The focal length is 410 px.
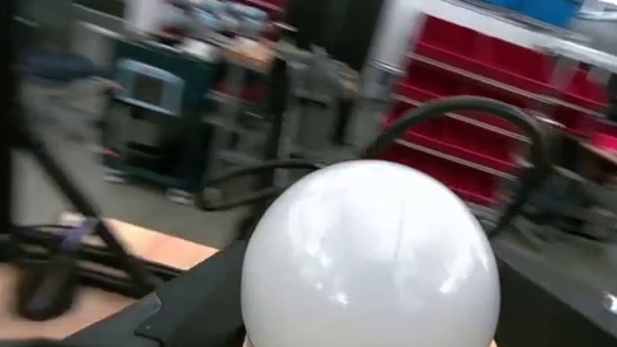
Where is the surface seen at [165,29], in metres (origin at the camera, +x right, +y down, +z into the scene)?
(-0.826, -0.831, 2.440)

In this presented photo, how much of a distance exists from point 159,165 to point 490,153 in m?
2.504

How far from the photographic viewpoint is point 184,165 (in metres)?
2.583

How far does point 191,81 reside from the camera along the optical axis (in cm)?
236.3

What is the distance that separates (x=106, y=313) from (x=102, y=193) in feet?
6.893

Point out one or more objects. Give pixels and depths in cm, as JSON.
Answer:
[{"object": "white frosted round lightbulb", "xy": [372, 289], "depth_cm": 7.6}]

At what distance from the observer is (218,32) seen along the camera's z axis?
253.0cm

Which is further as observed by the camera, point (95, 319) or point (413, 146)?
point (413, 146)

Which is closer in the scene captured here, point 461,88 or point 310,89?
point 310,89

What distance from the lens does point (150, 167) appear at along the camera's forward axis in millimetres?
2617

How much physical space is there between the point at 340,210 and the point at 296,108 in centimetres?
30.5

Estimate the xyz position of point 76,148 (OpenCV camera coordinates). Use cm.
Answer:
(-159.4, -17.3, 289.8)

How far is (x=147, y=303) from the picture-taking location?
0.070 meters

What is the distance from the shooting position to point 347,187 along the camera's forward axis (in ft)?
0.290

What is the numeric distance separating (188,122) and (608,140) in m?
3.183

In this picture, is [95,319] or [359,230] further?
[95,319]

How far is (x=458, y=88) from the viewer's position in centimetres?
320.1

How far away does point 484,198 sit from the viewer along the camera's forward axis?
334.7cm
